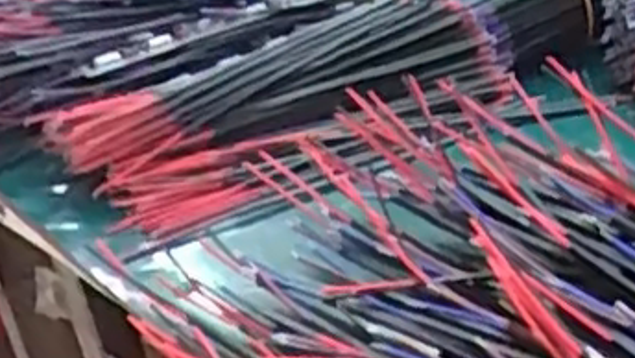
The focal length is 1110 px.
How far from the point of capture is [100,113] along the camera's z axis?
565mm

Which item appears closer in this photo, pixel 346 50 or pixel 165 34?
pixel 346 50

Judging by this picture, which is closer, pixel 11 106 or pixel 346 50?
pixel 346 50

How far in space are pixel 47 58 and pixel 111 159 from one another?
0.392 ft

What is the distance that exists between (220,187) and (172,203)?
2.3cm

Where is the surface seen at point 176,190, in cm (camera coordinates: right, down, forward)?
(-6.5, 0.5, 53.5)

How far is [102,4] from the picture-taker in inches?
26.94

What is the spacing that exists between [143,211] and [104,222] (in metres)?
0.02

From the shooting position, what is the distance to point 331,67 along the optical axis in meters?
0.57

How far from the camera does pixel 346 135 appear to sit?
1.779ft

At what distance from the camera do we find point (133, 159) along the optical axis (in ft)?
1.82

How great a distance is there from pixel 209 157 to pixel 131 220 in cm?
5.2

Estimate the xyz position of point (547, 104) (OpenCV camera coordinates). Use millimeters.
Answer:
(113, -37, 541)

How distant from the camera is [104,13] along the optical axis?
2.219 feet

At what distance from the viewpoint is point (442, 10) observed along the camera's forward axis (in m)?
0.59

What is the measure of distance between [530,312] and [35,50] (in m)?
0.41

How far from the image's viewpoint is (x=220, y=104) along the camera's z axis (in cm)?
56.6

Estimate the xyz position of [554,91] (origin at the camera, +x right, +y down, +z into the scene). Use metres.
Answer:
(0.116, -0.043, 0.537)

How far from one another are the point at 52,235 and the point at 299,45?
0.16 meters

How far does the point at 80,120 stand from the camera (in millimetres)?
564
